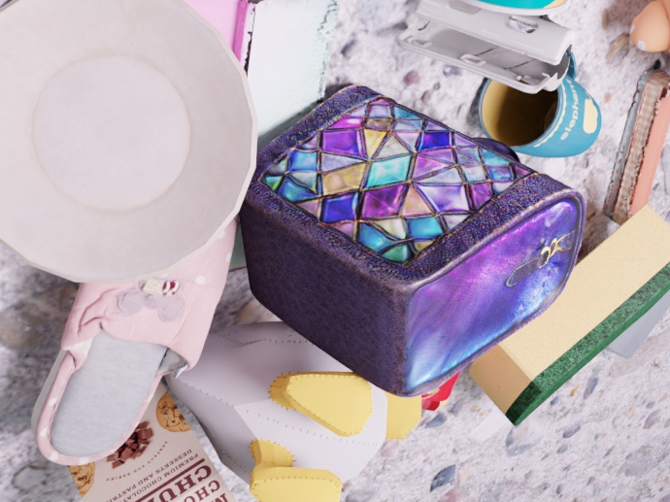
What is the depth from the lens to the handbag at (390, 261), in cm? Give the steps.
Opposite edges: (259, 151), (530, 322)
Actual size parallel to the image plane ≈ 24.2 cm
Size in pixels = √((530 - 259)² + (322 - 151)²) = 320 px
Focal length ≈ 890 px
Depth = focal length × actual size / size in pixels = 890 × 24.2 / 320 = 67.3 cm
